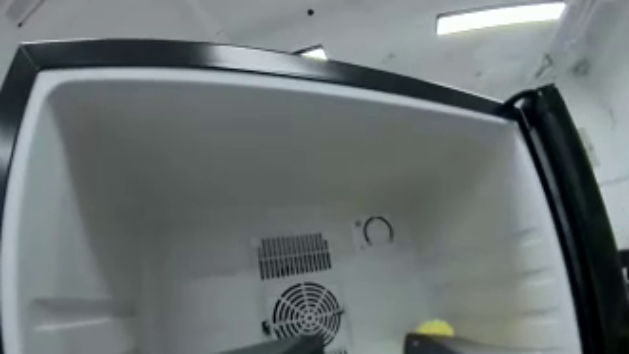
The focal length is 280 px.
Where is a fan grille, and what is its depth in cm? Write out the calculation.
Position in the image: (301, 314)
Endpoints: (273, 304), (341, 318)
Size in pixels = √((341 - 273)² + (318 - 304)²) = 69 px
Real size ≈ 8.4 cm
Depth = focal length · real size / size in pixels = 280 · 8.4 / 69 = 34.1 cm
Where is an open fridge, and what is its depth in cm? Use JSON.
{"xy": [154, 208], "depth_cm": 25.1}
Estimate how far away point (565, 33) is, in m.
3.019
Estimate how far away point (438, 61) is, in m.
3.373
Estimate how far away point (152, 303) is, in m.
0.251
